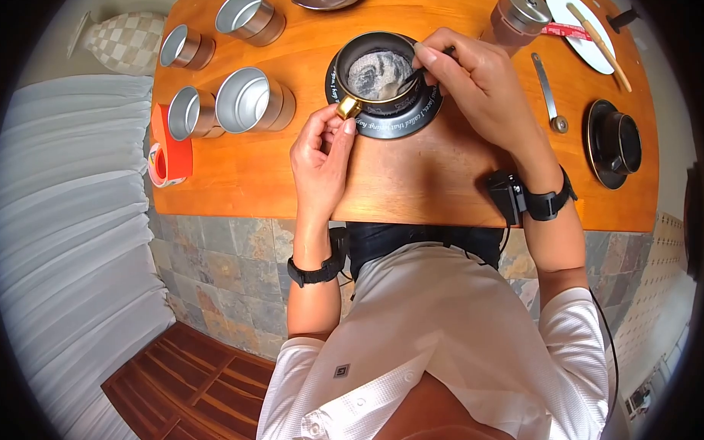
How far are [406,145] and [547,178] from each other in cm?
17.1

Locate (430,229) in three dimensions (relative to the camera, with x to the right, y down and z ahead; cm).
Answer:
(16.3, 2.1, 46.8)

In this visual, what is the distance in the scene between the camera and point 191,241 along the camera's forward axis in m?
1.485

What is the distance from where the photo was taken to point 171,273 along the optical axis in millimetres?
1748

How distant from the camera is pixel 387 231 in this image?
0.503 meters

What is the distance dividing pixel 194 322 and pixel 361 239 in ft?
7.840

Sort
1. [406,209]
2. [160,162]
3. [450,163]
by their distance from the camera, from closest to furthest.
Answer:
[450,163], [406,209], [160,162]

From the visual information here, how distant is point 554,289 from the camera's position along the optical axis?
211 mm

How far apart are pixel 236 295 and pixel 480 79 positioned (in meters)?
1.794

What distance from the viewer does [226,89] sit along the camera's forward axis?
224 millimetres

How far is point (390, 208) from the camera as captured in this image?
29.8cm

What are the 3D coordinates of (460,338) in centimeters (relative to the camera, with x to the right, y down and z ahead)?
(11.5, 12.5, 20.4)

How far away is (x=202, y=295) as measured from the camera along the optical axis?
1.625 metres

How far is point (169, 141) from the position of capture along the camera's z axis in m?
0.289

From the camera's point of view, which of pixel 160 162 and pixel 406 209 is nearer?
pixel 406 209

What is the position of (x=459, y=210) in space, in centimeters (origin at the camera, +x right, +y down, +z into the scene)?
(13.9, -1.3, 27.9)

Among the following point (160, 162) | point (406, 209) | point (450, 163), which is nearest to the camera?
point (450, 163)

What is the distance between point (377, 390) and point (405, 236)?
0.347 meters

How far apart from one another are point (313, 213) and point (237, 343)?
83.75 inches

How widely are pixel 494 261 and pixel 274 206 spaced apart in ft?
1.614

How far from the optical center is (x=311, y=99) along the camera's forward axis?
0.285m
